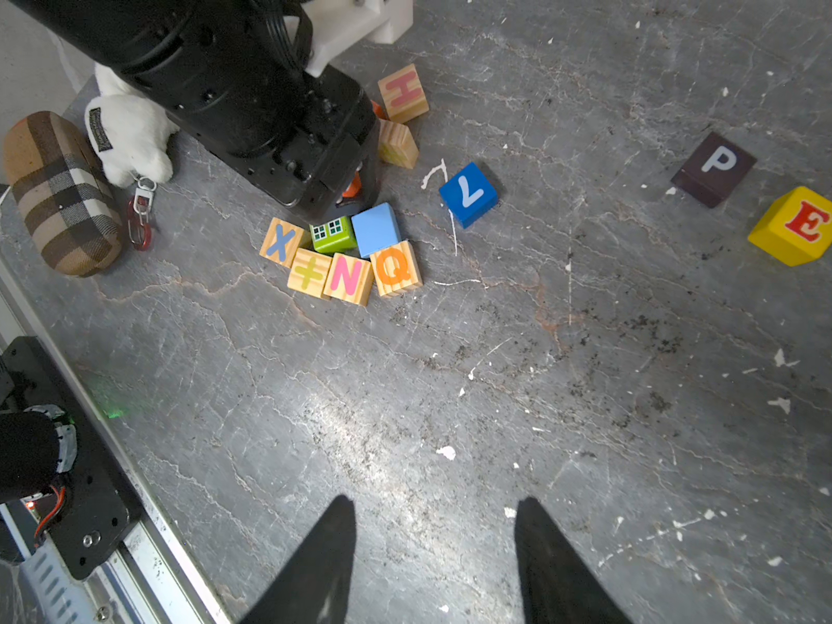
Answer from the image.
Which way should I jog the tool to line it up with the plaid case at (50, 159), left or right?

left

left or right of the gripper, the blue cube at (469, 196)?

right

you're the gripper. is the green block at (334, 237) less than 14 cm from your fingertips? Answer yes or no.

no

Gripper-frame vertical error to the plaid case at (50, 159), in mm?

64 mm up

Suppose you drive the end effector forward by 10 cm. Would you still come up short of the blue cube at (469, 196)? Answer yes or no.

yes

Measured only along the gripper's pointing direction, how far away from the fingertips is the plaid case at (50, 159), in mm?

256 mm

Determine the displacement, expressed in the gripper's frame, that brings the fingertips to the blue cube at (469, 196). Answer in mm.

18 mm right; 48 mm up; 182 mm forward

